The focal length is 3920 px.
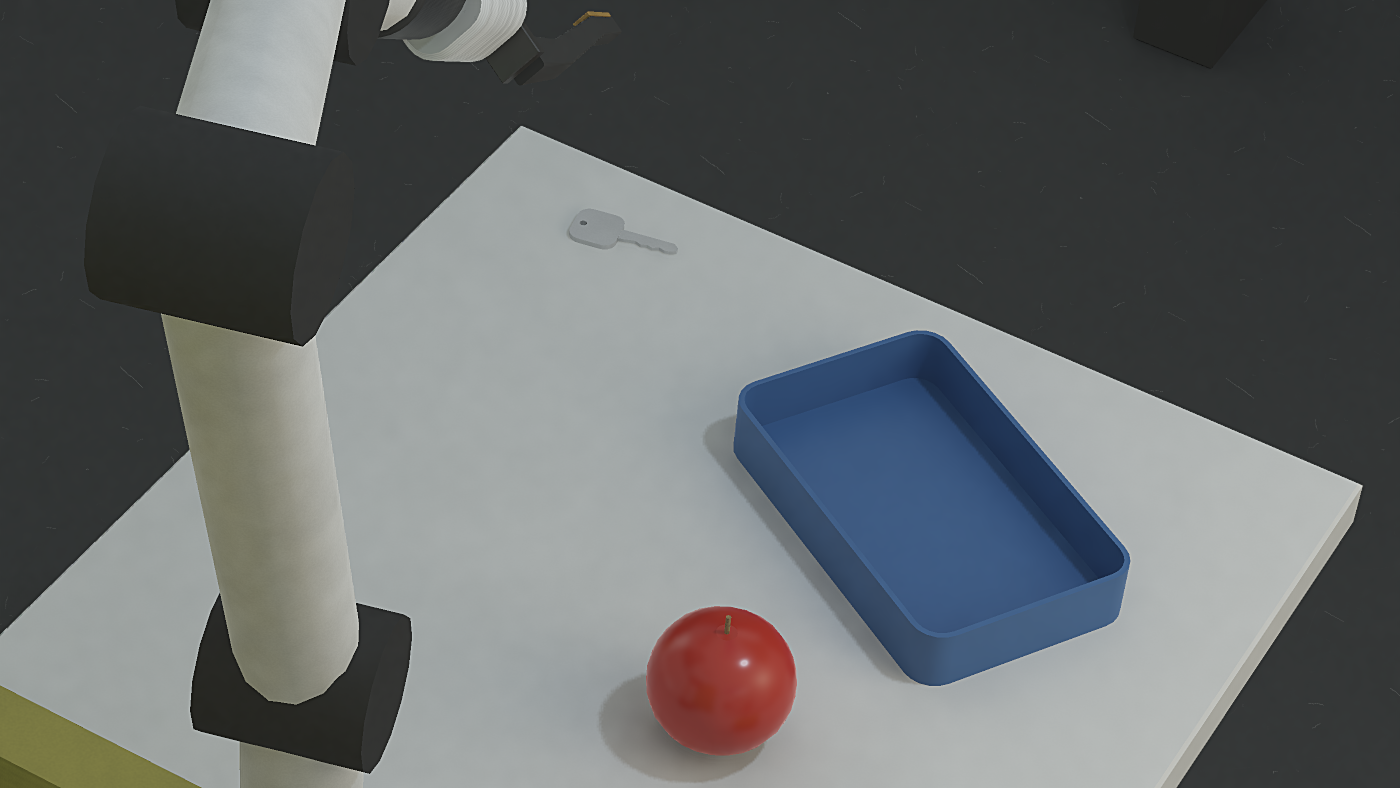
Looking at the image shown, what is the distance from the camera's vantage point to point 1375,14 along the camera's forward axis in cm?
333.4

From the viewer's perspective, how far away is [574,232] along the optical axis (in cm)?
210.5

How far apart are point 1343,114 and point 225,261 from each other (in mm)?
2070

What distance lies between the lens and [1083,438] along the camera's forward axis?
202.0 centimetres

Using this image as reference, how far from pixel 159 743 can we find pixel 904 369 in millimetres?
451

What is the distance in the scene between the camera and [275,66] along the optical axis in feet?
4.578

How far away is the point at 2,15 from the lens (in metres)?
3.193

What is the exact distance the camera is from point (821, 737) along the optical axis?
1.854m

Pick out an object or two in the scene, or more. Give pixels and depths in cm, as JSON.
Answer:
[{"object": "key", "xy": [611, 232], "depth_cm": 210.8}]

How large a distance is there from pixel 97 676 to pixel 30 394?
1048 mm

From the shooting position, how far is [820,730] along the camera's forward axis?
6.093 ft

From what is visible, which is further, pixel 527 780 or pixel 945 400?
pixel 945 400

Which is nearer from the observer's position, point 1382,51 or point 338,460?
point 338,460

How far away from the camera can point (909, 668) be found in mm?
1883

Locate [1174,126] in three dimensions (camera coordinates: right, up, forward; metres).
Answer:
(0.387, 0.218, 3.200)

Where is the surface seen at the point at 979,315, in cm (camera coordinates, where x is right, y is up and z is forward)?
(21.4, 6.0, 301.0)

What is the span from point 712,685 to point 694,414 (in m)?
0.247

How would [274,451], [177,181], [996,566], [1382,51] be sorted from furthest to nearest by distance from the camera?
[1382,51]
[996,566]
[274,451]
[177,181]
